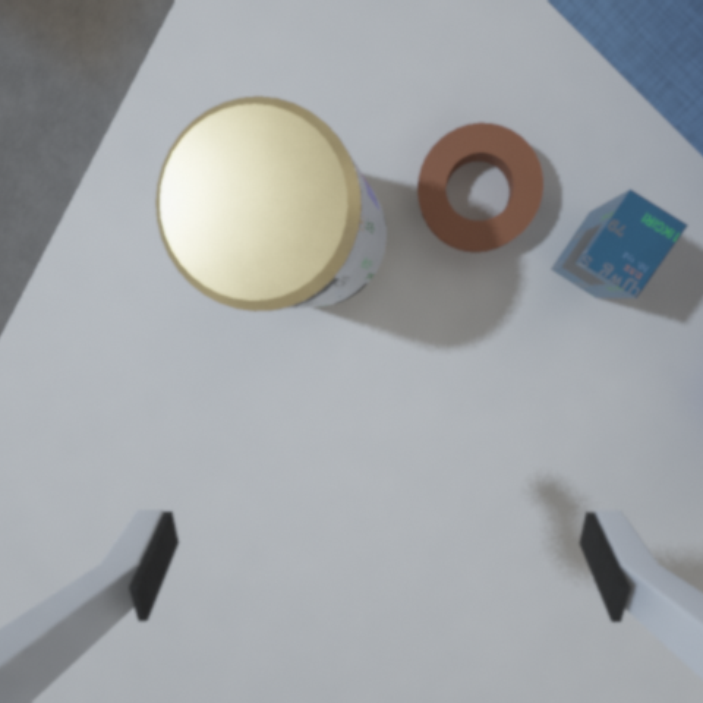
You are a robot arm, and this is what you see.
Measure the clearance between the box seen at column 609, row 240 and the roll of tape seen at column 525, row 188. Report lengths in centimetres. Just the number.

2.3

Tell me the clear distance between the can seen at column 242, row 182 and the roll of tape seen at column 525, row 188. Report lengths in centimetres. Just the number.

1.8

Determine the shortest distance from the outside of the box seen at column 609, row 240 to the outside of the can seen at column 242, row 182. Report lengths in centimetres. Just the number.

8.5

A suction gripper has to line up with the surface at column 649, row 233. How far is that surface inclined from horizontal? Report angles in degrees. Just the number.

0

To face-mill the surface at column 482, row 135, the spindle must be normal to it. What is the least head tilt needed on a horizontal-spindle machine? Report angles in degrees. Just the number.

90

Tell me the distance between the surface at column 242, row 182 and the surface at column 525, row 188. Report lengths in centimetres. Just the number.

14.1

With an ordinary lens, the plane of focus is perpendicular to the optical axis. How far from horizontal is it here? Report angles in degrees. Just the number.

10

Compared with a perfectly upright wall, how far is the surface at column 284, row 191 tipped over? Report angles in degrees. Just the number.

90

